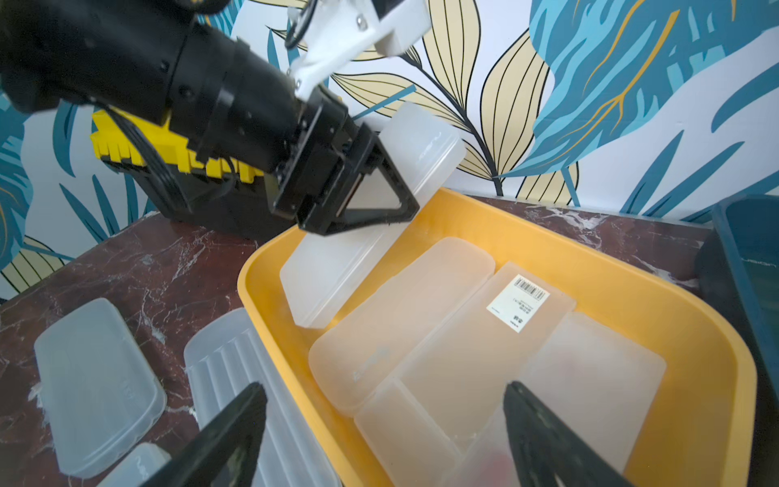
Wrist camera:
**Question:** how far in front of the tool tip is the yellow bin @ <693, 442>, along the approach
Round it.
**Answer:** Approximately 0.03 meters

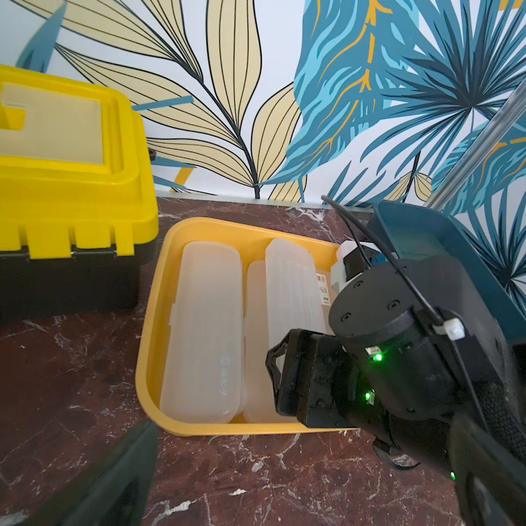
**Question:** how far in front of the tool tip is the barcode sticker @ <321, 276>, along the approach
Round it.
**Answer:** Approximately 0.35 meters

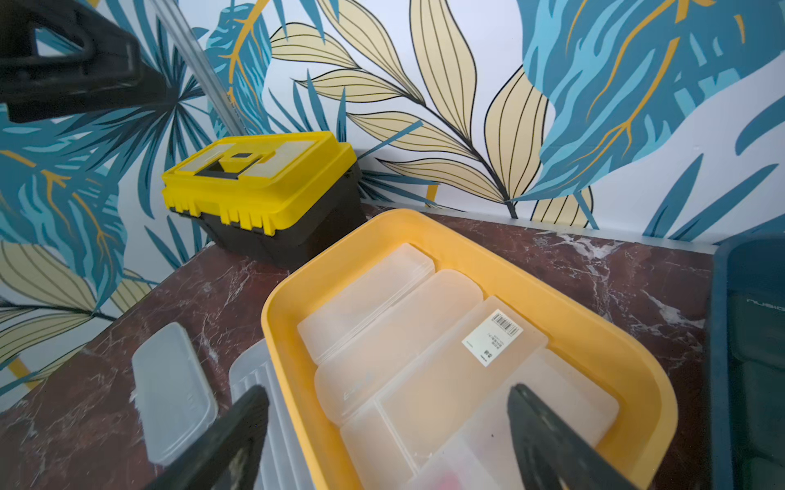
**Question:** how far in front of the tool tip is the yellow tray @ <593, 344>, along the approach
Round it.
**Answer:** Approximately 0.11 meters

